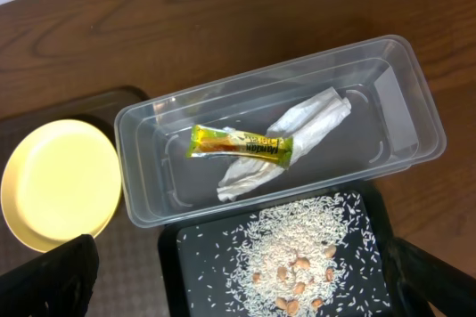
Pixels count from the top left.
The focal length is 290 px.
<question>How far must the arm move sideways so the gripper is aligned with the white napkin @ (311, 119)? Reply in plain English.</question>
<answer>To be in line with the white napkin @ (311, 119), the fingertips should slide 93 millimeters to the right.</answer>
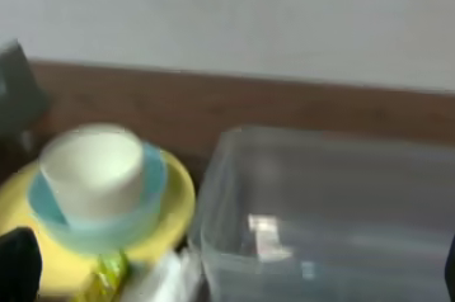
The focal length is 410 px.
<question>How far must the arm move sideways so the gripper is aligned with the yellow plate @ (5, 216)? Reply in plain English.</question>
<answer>To be in line with the yellow plate @ (5, 216), the fingertips should slide 214 millimeters to the left.</answer>
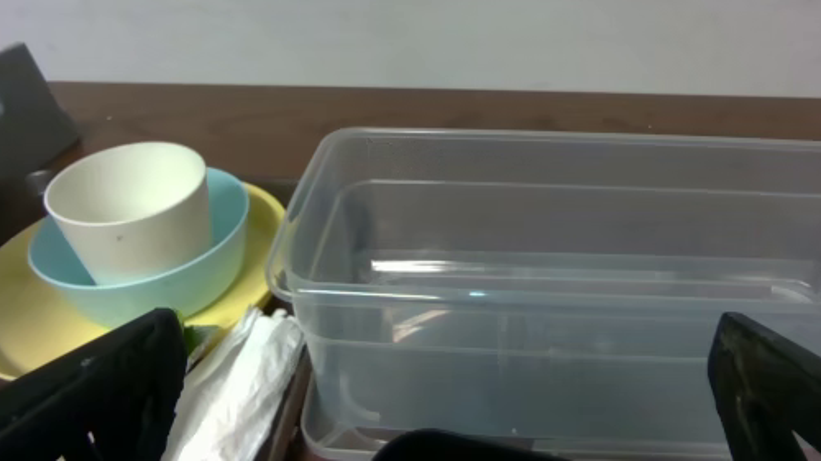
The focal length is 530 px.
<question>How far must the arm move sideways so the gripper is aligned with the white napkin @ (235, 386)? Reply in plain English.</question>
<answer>To be in line with the white napkin @ (235, 386), the fingertips should slide 97 millimeters to the left.</answer>
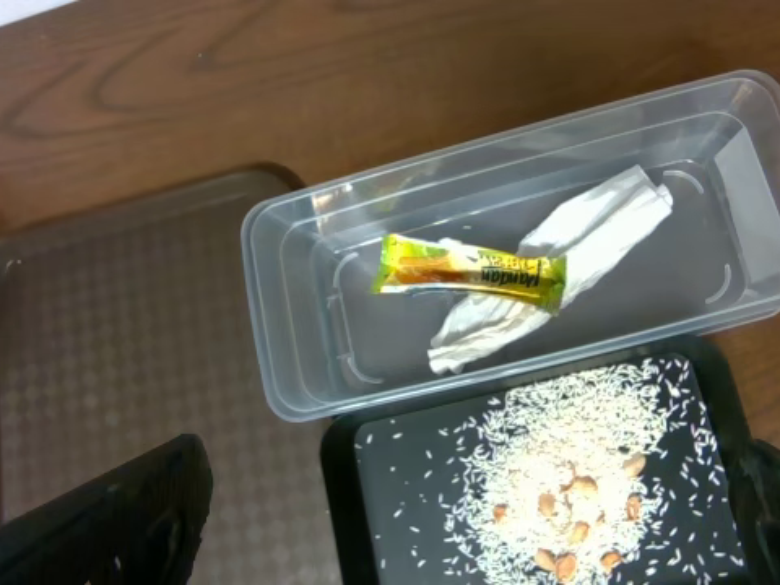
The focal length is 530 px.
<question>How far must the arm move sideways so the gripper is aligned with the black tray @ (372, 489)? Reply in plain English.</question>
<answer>To be in line with the black tray @ (372, 489), the fingertips should slide 66 millimeters to the left.</answer>
